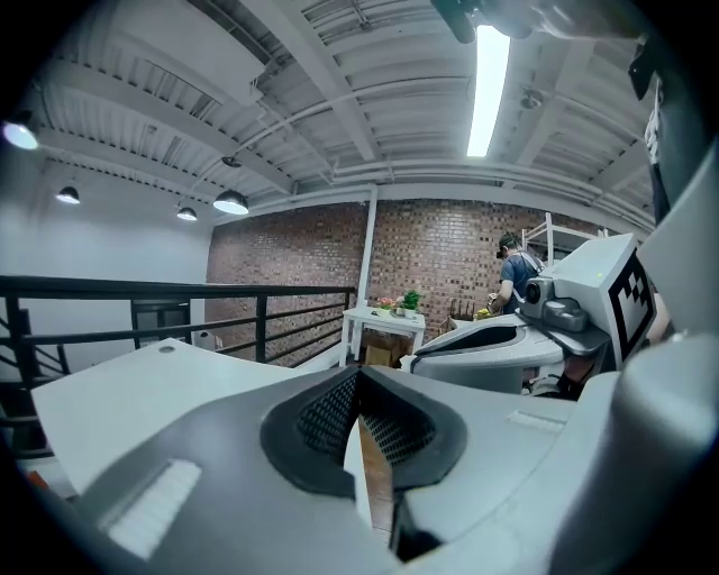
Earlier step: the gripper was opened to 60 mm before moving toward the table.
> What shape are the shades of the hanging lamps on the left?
The lamp shades are rounded domes.
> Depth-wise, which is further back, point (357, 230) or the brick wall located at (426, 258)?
Point (357, 230).
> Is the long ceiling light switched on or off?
The long ceiling light is switched on.
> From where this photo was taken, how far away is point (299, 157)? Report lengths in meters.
2.32m.
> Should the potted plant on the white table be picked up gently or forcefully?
Gently
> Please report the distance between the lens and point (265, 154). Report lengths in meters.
2.16m.
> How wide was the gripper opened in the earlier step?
60 mm
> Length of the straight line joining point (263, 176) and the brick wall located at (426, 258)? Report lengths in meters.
2.98m.
